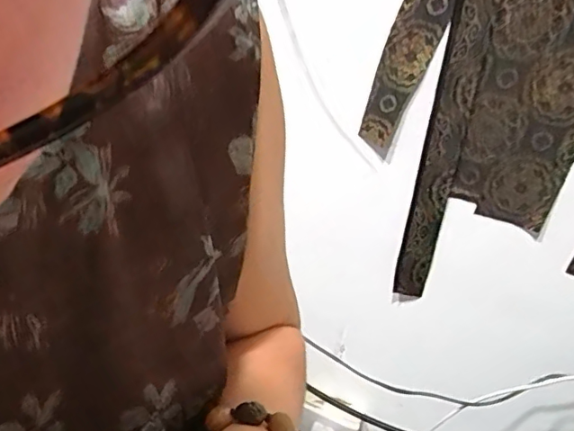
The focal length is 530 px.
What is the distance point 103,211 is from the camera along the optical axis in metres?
0.205

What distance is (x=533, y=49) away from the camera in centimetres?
54.4

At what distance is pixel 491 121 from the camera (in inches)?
22.44

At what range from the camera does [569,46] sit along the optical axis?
534 mm

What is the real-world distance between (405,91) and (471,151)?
91mm

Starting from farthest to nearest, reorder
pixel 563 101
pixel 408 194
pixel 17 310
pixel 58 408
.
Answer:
1. pixel 408 194
2. pixel 563 101
3. pixel 58 408
4. pixel 17 310

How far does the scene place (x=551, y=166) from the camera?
1.849ft

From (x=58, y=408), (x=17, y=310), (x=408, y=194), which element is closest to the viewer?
(x=17, y=310)

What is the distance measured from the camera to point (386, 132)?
607mm

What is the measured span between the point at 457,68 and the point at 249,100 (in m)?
0.355

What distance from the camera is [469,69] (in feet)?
1.840

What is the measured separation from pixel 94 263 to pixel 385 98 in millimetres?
453

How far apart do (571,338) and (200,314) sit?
1.681 ft

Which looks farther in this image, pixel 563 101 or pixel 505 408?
pixel 505 408

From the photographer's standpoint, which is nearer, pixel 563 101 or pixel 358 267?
pixel 563 101

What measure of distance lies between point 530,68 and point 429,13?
10.5 cm

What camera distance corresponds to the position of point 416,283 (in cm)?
64.4

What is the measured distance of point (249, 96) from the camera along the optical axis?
0.882 ft

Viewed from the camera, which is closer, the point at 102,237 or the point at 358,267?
the point at 102,237

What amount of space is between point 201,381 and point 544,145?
0.436m

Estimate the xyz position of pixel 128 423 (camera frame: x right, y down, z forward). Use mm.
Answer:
(-75, 98, 229)

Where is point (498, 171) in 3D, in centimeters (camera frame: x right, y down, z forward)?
(20.5, -3.8, 58.2)

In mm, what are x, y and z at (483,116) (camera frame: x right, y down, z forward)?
(183, -89, 570)
